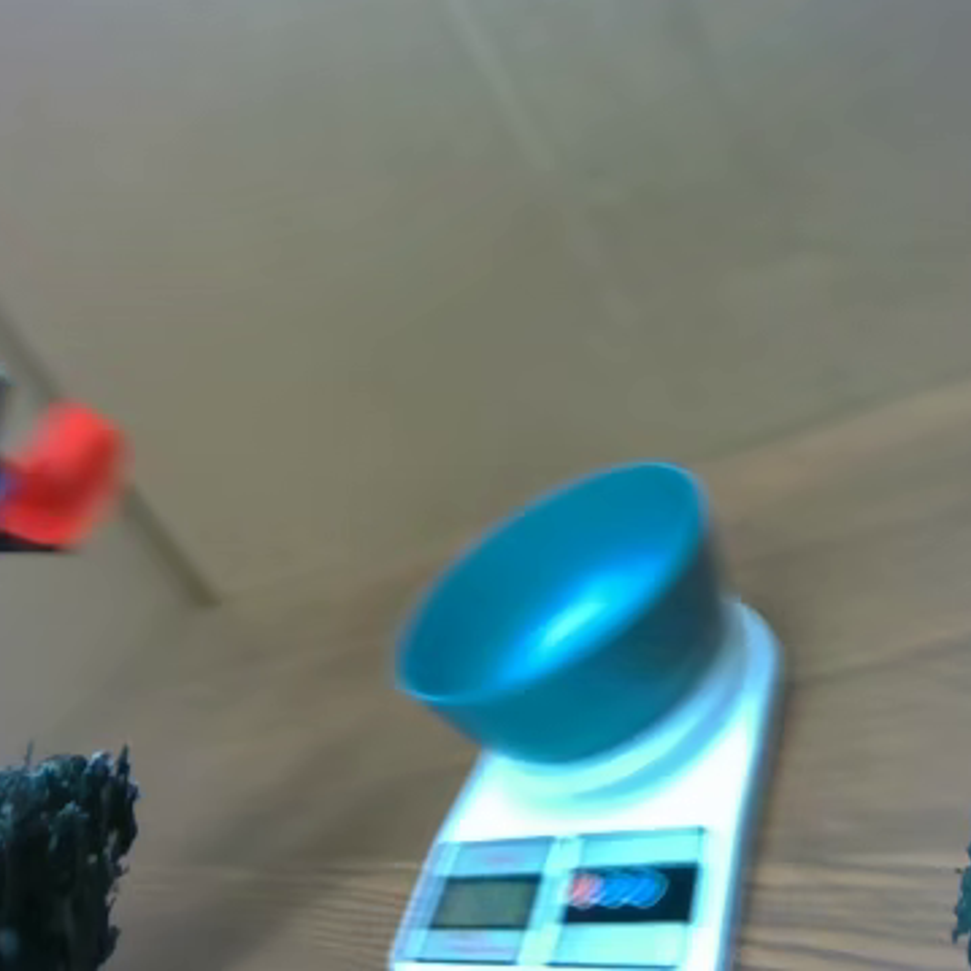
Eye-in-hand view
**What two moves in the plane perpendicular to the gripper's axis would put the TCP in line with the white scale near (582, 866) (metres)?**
right: 0.008 / down: 0.222

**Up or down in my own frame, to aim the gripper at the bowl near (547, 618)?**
down

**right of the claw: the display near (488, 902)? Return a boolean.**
false

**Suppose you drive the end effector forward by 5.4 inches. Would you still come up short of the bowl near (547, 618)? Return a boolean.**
true

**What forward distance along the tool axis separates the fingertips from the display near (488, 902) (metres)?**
0.194

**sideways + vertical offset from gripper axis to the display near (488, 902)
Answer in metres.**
left: 0.032 / down: 0.248

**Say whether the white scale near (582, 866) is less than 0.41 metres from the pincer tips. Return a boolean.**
true

